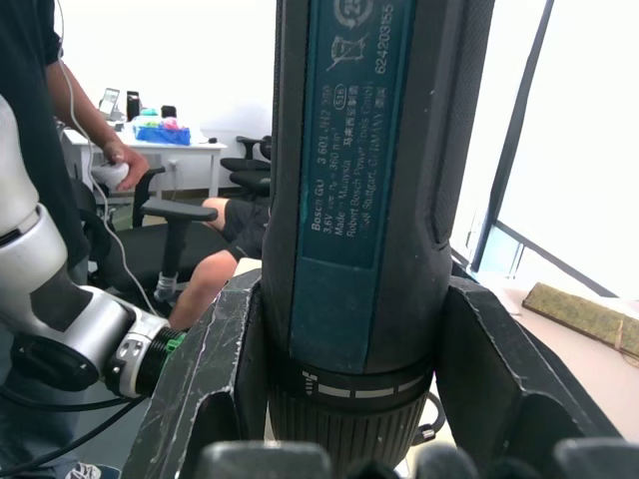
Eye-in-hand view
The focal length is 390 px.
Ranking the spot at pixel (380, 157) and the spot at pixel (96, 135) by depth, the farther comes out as the spot at pixel (96, 135).
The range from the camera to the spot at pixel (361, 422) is 8.0 cm.
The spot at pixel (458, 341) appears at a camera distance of 7.6 cm.
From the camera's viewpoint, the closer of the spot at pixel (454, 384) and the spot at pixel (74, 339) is the spot at pixel (454, 384).
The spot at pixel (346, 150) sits 6.2 cm from the camera.
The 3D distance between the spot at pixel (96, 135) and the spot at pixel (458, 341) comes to 89.0 cm.
